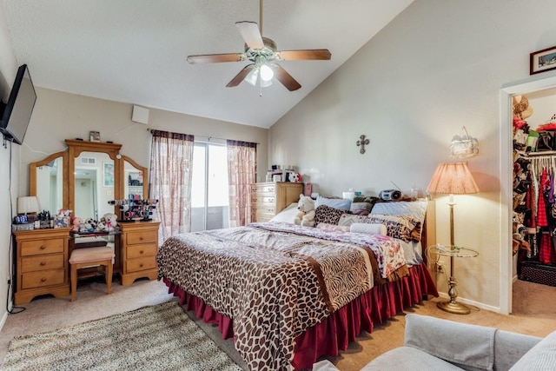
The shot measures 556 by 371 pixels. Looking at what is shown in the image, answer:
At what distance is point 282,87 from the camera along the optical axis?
165 inches

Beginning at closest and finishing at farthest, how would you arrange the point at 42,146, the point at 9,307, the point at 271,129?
the point at 9,307
the point at 42,146
the point at 271,129

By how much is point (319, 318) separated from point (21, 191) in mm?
3658

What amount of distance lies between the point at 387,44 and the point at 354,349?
352cm

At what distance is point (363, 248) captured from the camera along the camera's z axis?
2248mm

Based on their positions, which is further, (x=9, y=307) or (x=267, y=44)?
(x=9, y=307)

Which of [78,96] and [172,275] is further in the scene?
[78,96]

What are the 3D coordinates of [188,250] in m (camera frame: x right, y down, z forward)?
(-0.84, 0.61, 2.44)

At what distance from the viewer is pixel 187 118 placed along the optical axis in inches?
173

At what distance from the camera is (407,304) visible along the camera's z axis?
2627mm

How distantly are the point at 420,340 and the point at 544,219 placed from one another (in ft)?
10.8

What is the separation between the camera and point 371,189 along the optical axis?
3.63 m

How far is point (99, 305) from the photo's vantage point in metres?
2.73

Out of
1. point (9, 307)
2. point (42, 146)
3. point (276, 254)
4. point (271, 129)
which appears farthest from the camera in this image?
point (271, 129)

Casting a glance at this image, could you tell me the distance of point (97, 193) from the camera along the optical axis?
11.6ft

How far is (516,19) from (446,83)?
0.72 m

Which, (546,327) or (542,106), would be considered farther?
(542,106)

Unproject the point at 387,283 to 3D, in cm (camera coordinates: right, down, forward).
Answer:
(97, 87, 234)

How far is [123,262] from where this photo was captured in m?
3.32

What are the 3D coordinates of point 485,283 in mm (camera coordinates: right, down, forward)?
(2106, 998, 2672)

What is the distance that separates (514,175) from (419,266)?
4.82 ft

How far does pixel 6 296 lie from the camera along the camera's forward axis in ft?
8.25

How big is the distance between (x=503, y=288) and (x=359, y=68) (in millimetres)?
3123
